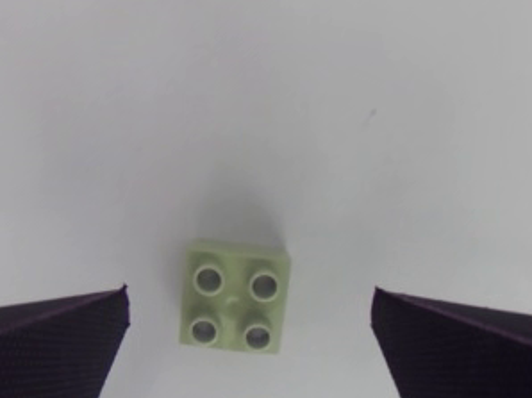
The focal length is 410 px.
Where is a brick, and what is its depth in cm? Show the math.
Pixel: (238, 298)
Edges: (184, 291), (285, 301)
Apparent size = √((285 − 184)² + (301 − 291)²) = 101 px
Physical size ≈ 3.1 cm
Distance = focal length × physical size ÷ apparent size = 410 × 3.1 ÷ 101 = 12.6 cm
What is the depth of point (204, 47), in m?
0.135
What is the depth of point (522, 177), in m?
0.141
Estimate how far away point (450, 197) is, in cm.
14.0
